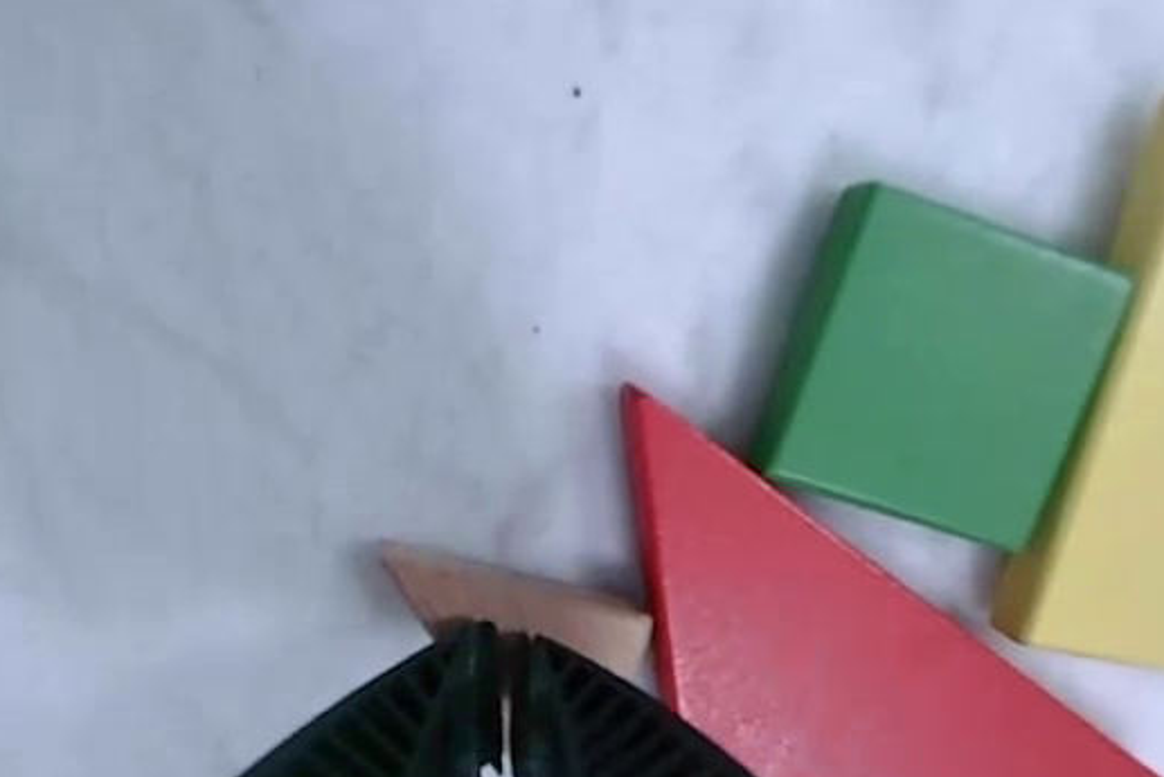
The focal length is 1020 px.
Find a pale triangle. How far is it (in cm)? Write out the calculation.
Position in the image: (527, 611)
Endpoints: (392, 582), (648, 641)
Size in the image = √((648 - 392)² + (641 - 582)²) = 263 px
Real size ≈ 3.2 cm
Depth = focal length · real size / size in the image = 1020 · 3.2 / 263 = 12.4 cm
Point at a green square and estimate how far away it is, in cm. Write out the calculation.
Position in the image: (944, 368)
Endpoints: (889, 515), (992, 224)
Size in the image = √((992 - 889)² + (515 - 224)²) = 309 px
Real size ≈ 3.4 cm
Depth = focal length · real size / size in the image = 1020 · 3.4 / 309 = 11.2 cm
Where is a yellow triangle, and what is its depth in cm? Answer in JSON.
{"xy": [1158, 471], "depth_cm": 12.2}
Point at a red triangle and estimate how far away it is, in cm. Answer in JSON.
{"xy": [843, 674], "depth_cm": 12.8}
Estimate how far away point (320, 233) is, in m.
0.117
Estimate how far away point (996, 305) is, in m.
0.115
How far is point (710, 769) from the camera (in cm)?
9.8
